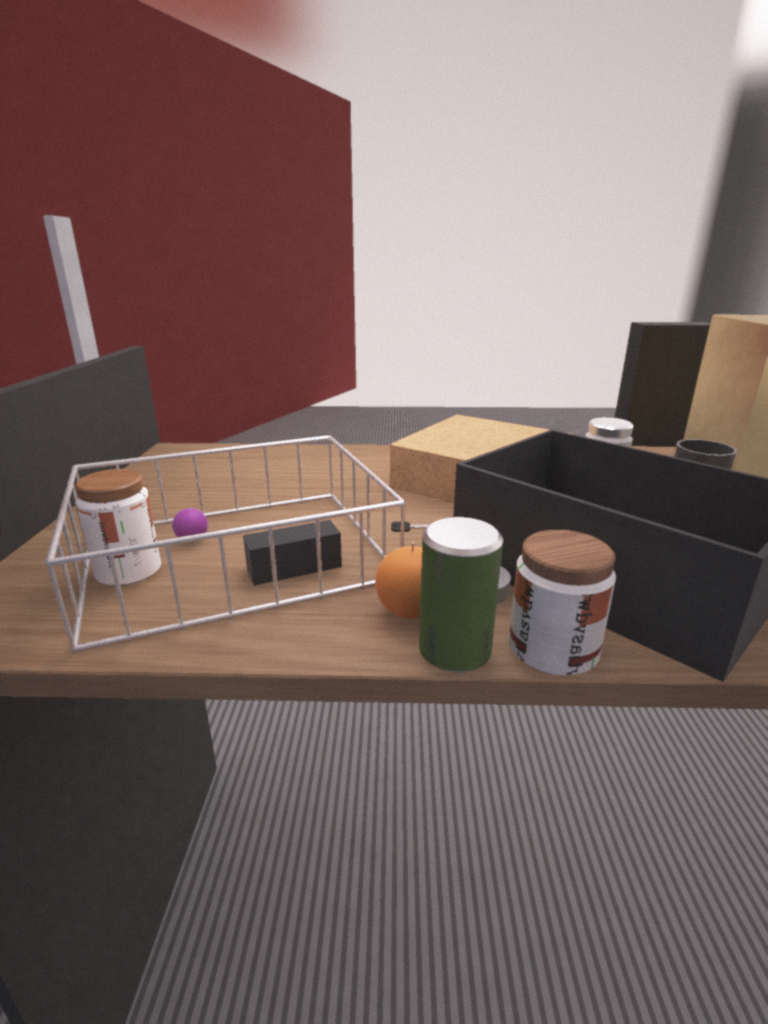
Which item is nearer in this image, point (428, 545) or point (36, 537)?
point (428, 545)

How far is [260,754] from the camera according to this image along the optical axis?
1510mm

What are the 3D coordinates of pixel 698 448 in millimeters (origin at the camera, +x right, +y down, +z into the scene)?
(477, -96, 837)

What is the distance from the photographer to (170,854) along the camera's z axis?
1168 millimetres

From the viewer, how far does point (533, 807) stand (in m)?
1.363

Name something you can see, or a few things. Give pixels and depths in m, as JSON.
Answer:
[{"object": "jar", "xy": [117, 524], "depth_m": 0.573}]

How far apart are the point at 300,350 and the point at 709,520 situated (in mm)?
4585

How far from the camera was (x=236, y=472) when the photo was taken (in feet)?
3.065

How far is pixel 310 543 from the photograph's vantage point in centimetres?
61.6

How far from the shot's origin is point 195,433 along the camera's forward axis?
3.909 metres

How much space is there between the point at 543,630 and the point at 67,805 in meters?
0.753

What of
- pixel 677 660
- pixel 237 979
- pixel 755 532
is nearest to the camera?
pixel 677 660

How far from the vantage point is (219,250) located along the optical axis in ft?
12.444

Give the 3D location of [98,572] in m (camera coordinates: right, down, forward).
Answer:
(-0.309, 0.066, 0.598)

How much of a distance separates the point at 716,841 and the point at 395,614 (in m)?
1.256

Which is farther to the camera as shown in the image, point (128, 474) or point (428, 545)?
point (128, 474)

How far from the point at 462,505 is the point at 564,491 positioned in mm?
198

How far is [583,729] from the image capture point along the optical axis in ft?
5.218
